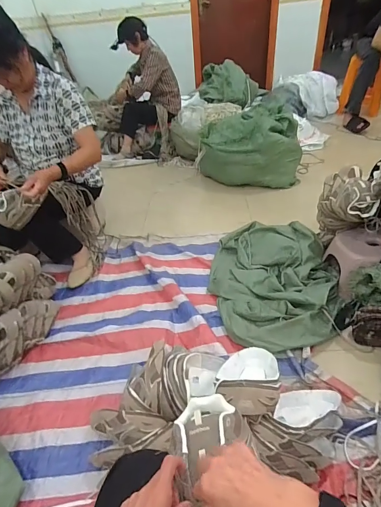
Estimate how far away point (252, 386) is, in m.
0.80
